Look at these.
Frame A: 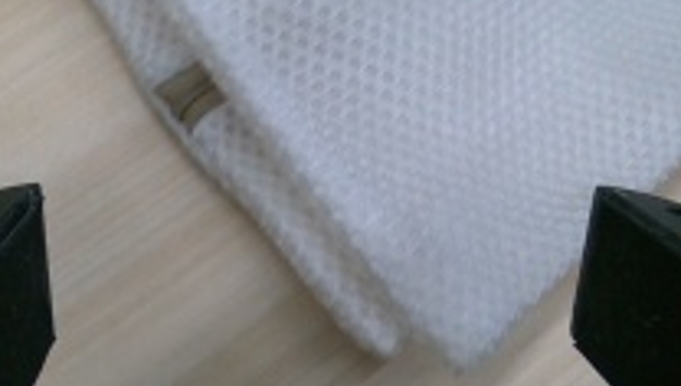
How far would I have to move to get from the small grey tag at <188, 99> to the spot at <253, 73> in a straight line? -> approx. 1.8 centimetres
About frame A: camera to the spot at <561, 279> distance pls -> approx. 18.3 centimetres
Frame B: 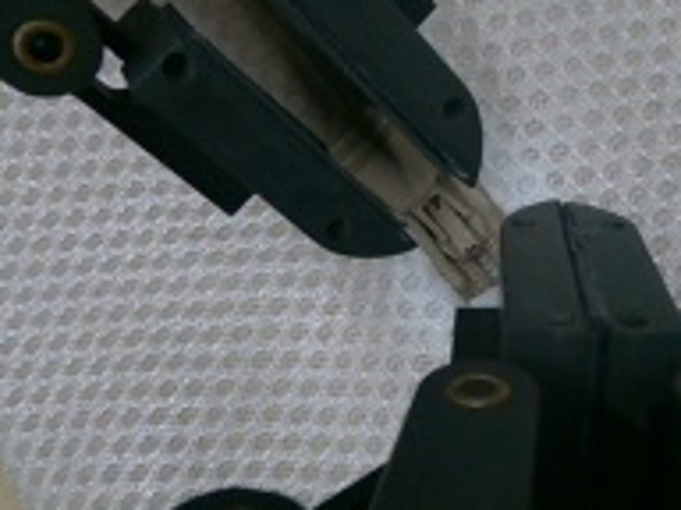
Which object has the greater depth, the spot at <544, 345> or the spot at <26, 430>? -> the spot at <26, 430>
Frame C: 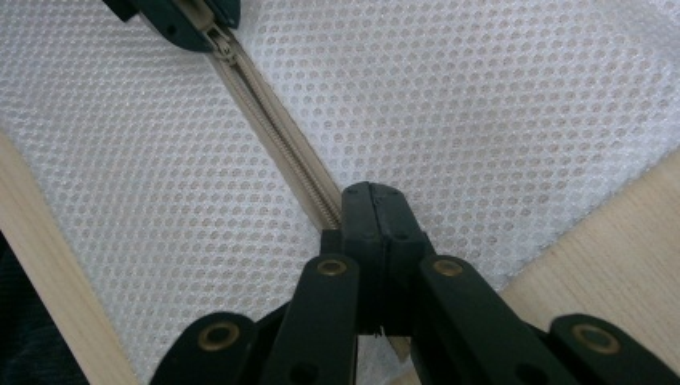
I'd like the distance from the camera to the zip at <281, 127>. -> approx. 11.9 centimetres
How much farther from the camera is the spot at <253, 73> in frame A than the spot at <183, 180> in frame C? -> 6.0 centimetres
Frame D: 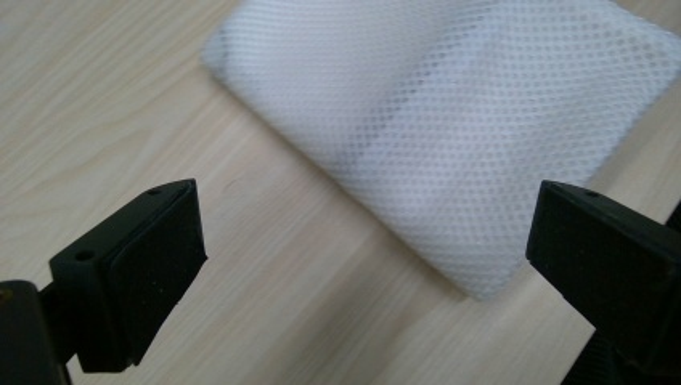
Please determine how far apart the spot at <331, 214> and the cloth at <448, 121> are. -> approx. 8.0 centimetres
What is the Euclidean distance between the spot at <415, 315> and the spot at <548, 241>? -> approx. 9.3 centimetres
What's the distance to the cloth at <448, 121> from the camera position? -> approx. 18.6 centimetres
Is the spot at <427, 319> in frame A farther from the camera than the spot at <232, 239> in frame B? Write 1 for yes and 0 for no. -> 1
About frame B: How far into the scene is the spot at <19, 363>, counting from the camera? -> approx. 13.5 centimetres
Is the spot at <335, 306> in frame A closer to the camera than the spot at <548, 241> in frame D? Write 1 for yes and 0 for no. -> 0
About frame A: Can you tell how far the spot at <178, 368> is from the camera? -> approx. 16.2 centimetres
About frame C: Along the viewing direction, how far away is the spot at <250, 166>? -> approx. 11.9 centimetres
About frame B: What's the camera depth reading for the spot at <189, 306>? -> approx. 12.6 centimetres
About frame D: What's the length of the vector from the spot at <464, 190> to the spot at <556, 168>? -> approx. 4.6 centimetres
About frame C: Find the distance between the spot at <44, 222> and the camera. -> approx. 12.5 centimetres
